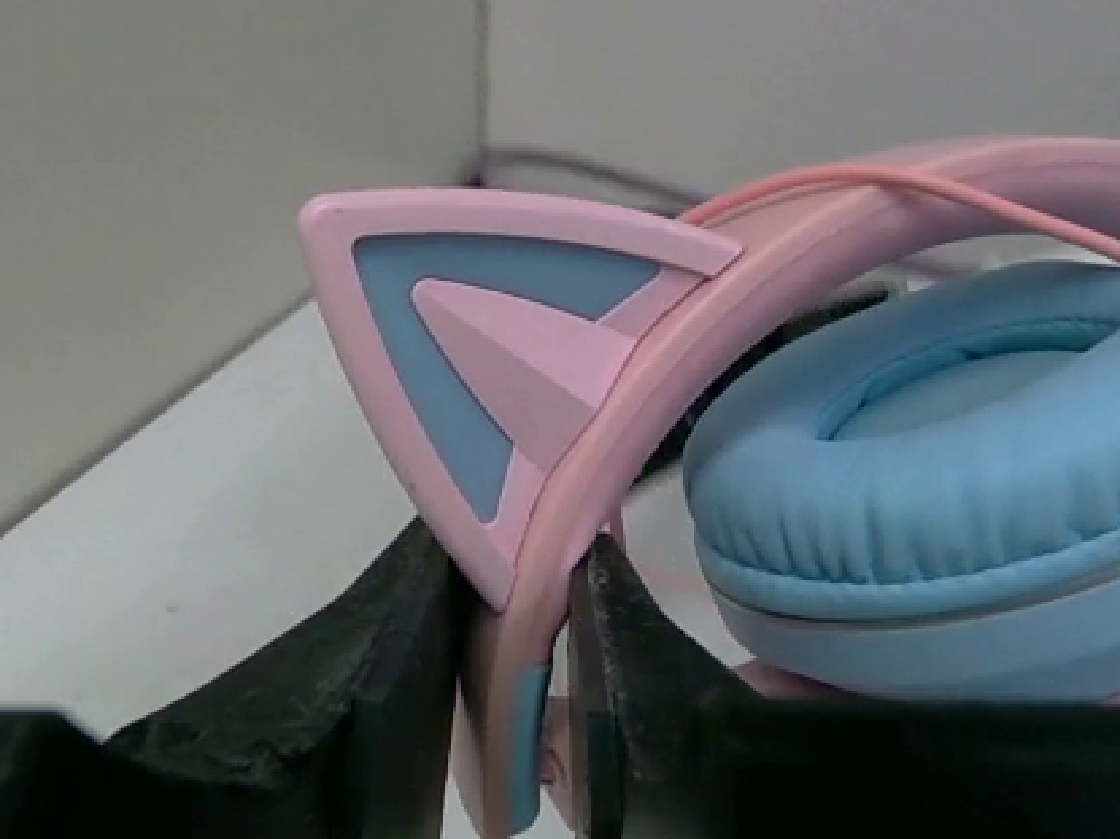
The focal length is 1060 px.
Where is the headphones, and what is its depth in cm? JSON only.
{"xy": [1080, 481], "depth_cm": 11.9}
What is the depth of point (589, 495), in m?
0.126
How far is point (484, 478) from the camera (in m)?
0.125
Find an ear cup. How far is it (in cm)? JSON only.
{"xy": [1002, 441], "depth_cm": 12.4}
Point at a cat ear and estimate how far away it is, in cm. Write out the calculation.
Location: (487, 314)
Edges: (300, 213), (594, 410)
Size in the image = sqrt((594 - 300)^2 + (410 - 213)^2) = 354 px
Physical size ≈ 4.0 cm
Distance from the camera = focal length * physical size / size in the image = 1060 * 4.0 / 354 = 12.0 cm
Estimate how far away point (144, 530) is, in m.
0.780
